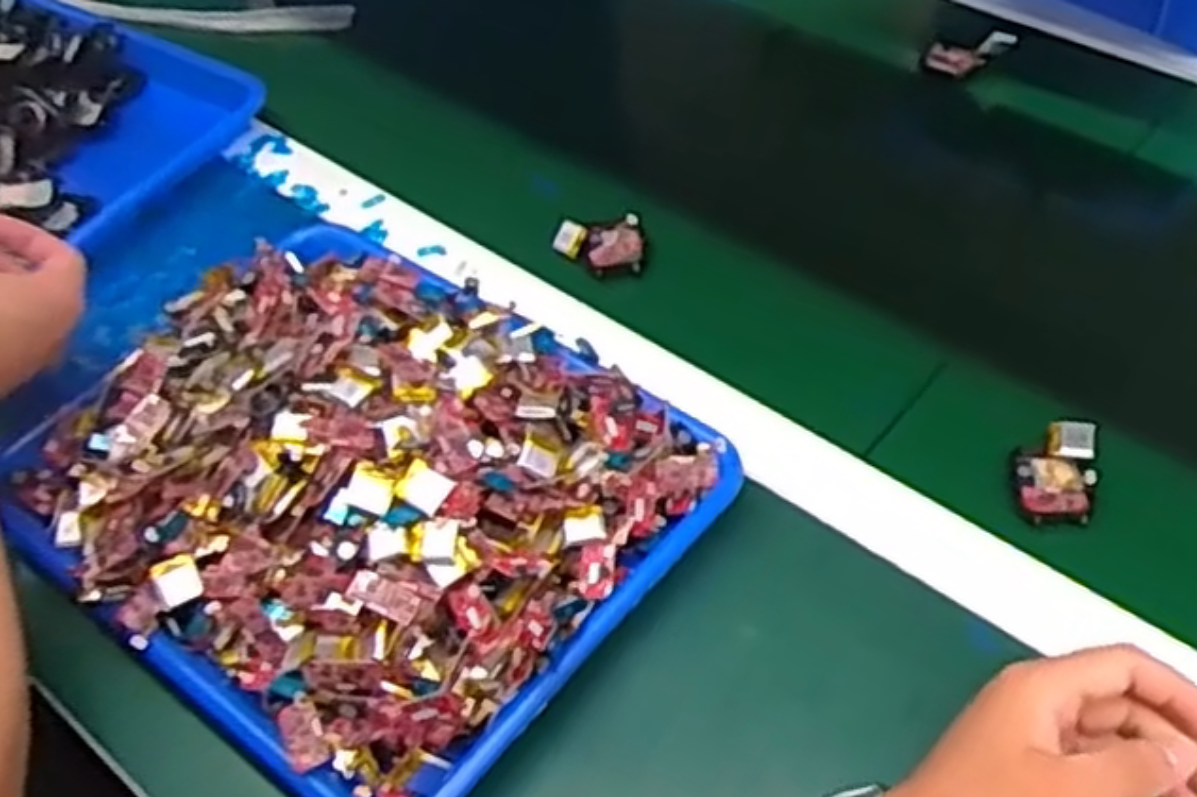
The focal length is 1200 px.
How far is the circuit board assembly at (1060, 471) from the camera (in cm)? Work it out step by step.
Opposite edges: (1054, 420), (1054, 522)
Actual span ~ 5.0 cm
Apparent span = 522 - 420 = 102 px
Distance from the camera = focal length * actual span / apparent span = 1200 * 5.0 / 102 = 58.8 cm
